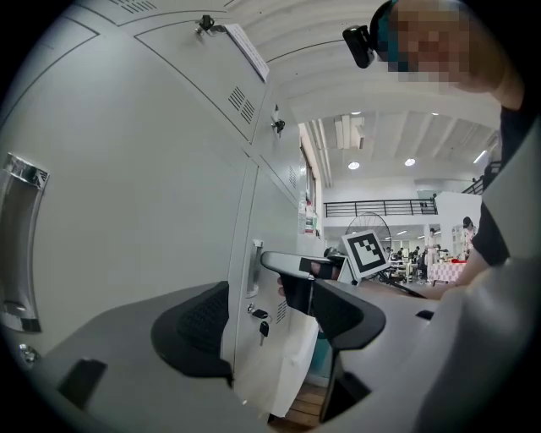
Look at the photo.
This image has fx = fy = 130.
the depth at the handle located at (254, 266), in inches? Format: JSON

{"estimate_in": 9.0}

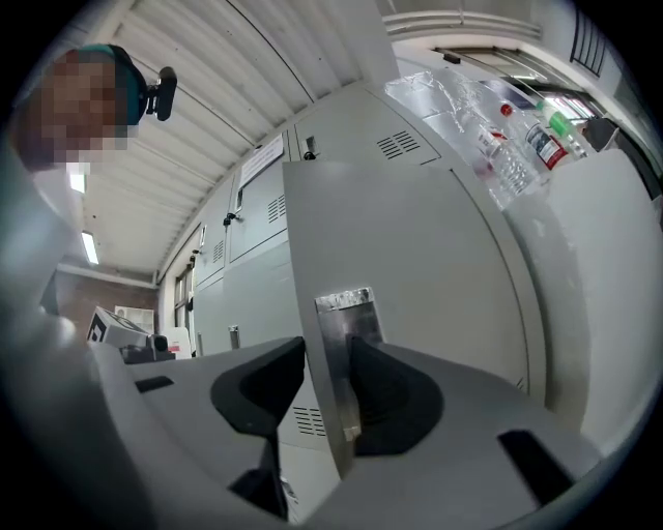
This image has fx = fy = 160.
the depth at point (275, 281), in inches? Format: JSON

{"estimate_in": 12.1}

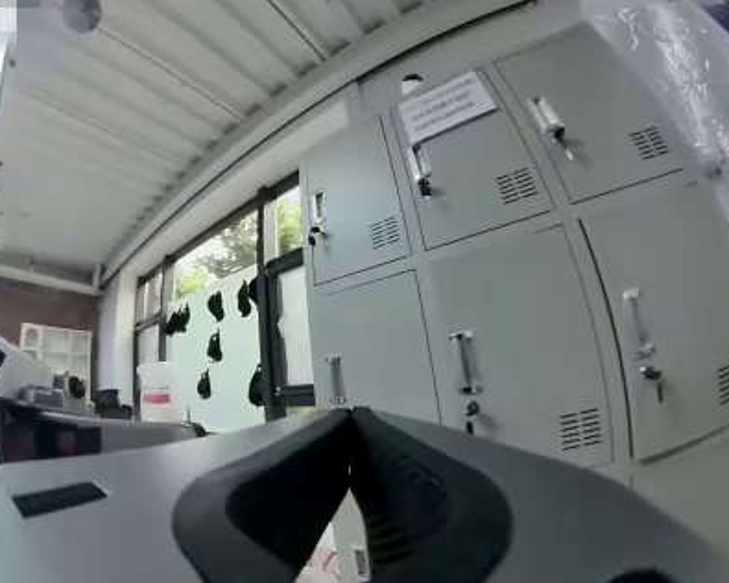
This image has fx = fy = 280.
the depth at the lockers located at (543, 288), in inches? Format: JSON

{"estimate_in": 17.3}

